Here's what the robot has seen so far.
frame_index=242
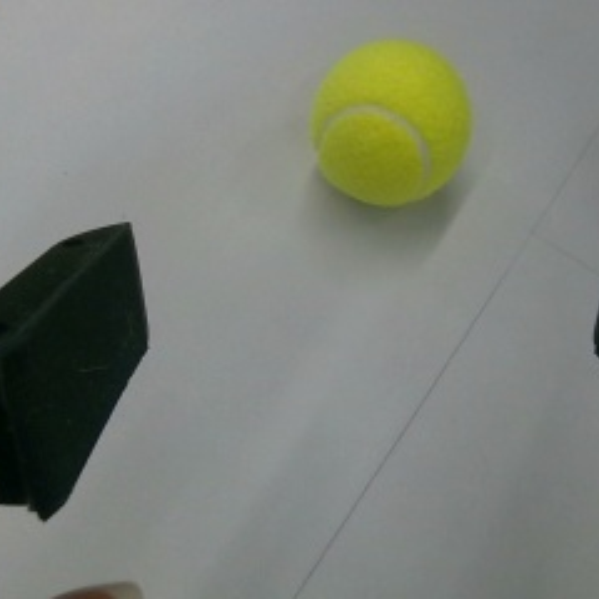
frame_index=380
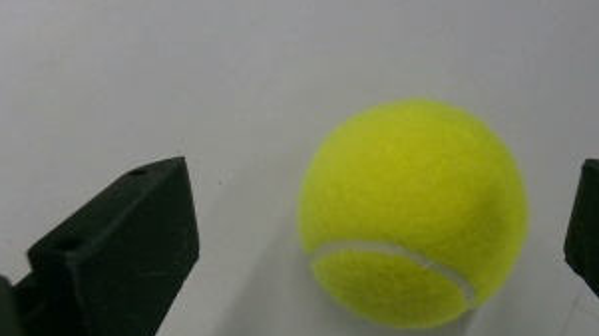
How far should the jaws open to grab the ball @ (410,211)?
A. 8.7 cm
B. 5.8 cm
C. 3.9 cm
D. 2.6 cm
B
